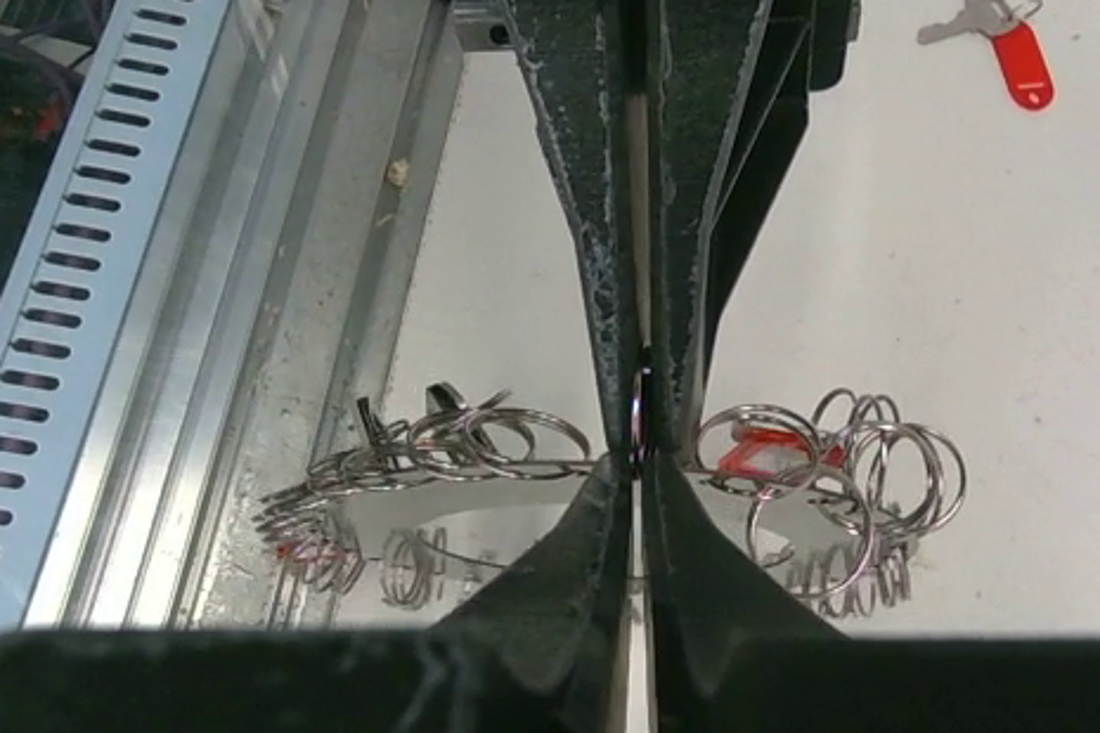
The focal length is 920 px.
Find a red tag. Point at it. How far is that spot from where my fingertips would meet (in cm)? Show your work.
Where the fingertips would meet: at (637, 472), depth ≈ 14.9 cm
Red tag: at (1018, 50), depth ≈ 42.3 cm
Forward = object depth − fingertip depth = 42.3 − 14.9 = 27.4 cm
Right of the fingertips ≈ 17.3 cm
Down from the fingertips ≈ -16.2 cm
Total distance = √(forward² + right² + down²) = √(27.4² + 17.3² + (-16.2)²) = 36.2 cm
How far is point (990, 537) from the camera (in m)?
0.353
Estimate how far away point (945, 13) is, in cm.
42.2
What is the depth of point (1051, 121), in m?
0.418
